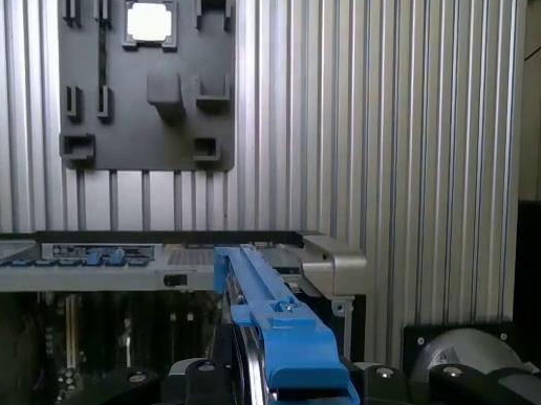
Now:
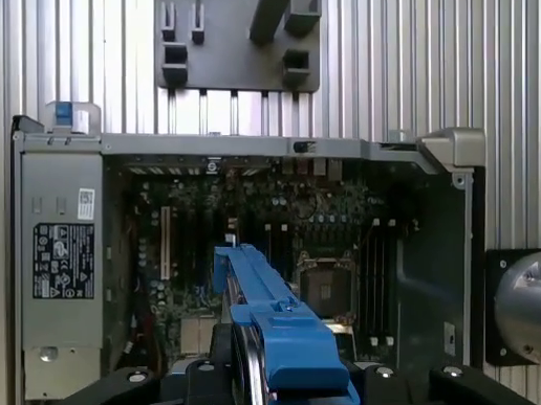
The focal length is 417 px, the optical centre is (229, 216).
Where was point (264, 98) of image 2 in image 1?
[177, 177]
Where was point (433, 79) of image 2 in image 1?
[355, 154]
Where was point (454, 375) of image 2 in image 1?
on the gripper
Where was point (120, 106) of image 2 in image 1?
[27, 186]
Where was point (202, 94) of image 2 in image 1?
[113, 173]
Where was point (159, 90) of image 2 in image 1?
[68, 171]
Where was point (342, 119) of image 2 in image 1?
[258, 196]
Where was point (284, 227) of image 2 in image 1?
[190, 316]
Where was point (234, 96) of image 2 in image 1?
[145, 175]
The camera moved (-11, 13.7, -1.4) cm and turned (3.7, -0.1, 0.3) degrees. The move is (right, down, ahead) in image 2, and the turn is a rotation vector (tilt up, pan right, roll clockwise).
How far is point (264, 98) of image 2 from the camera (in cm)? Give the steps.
Same point in image 1: (177, 177)
Lens distortion: small
Without the rotation = (177, 177) rotated by (-3.7, 0.1, -0.3) degrees = (178, 204)
Parallax in y = 204 - 98 = 106 px
Pixels from centre = 204 - 216 = -12 px
Depth = (focal length * move down - pixels from centre * move ahead) / parallax = (417 * 13.7 - (-12) * (-1.4)) / 106 = (5712.9 - 16.8) / 106 = 5696.1 / 106 = 53.7 cm
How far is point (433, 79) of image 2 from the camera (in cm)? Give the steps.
Same point in image 1: (355, 154)
Lens distortion: small
Without the rotation = (355, 154) rotated by (-3.7, 0.1, -0.3) degrees = (355, 181)
Parallax in y = 181 - 79 = 102 px
Pixels from centre = 181 - 216 = -35 px
Depth = (focal length * move down - pixels from centre * move ahead) / parallax = (417 * 13.7 - (-35) * (-1.4)) / 102 = (5712.9 - 49) / 102 = 5663.9 / 102 = 55.5 cm
